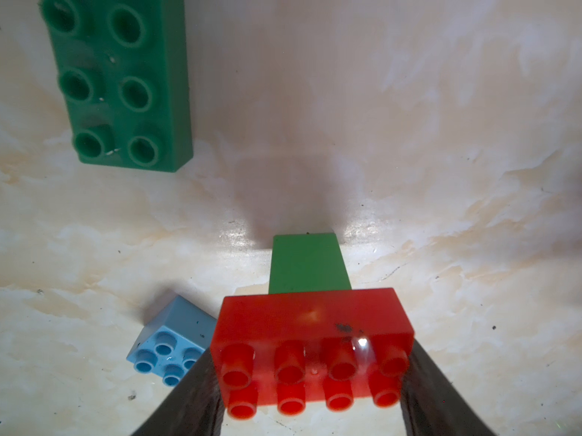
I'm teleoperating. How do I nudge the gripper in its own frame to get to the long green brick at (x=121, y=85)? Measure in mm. 56 left; 87 up; 21 forward
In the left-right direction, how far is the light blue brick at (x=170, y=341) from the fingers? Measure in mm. 67 left
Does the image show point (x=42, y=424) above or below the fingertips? below
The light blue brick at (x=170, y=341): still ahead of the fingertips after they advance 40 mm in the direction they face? no
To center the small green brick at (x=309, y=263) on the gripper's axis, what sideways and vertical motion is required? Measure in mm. 1 right; 24 up
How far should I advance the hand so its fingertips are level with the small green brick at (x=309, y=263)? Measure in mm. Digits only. 24
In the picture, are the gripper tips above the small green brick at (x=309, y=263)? no
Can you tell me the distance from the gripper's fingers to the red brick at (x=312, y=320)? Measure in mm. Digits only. 35
